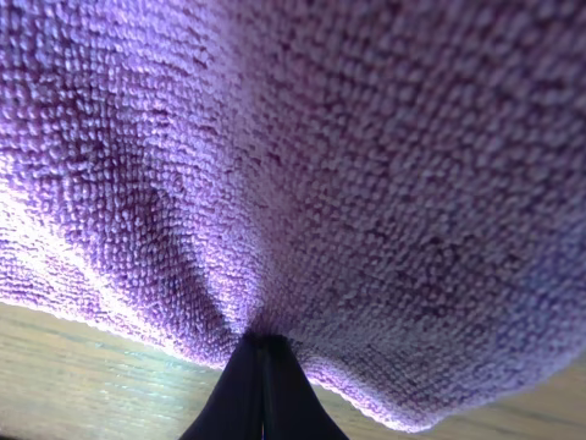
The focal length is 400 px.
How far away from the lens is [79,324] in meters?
0.103

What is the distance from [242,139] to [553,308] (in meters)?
0.059

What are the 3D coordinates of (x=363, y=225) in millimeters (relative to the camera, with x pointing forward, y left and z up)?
(68, -12, -1)

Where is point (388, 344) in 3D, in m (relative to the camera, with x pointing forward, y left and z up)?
(0.086, -0.020, -0.026)

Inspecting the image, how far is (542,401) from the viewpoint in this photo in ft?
0.319

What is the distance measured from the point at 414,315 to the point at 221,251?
0.131 feet

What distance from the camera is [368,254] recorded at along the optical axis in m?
0.072

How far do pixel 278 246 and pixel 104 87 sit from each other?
40 mm

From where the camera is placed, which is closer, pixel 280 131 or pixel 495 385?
pixel 280 131

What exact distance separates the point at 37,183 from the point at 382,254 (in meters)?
0.062

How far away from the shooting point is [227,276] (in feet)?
0.278

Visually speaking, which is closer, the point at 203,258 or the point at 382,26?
the point at 382,26

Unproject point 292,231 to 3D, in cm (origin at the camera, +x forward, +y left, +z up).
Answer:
(7.2, 0.0, -0.2)

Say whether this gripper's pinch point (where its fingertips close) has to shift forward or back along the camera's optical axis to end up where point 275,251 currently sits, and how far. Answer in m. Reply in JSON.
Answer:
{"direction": "back", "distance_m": 0.018}

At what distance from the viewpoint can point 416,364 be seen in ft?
0.286

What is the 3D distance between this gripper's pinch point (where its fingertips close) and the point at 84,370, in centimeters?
6.5

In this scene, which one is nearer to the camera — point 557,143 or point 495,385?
point 557,143

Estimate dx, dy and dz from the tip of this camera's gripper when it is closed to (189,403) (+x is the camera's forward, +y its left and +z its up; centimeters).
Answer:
(3.1, 2.5, -2.5)

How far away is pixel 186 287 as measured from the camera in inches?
3.43

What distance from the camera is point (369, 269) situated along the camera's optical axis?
0.244 ft

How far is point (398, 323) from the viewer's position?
0.081 m

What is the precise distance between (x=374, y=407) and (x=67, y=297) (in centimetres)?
8.2

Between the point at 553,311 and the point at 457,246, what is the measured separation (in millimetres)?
20

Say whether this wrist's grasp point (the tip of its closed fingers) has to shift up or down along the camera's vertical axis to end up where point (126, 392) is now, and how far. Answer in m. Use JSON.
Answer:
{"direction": "down", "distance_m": 0.023}

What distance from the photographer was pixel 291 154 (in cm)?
6.2
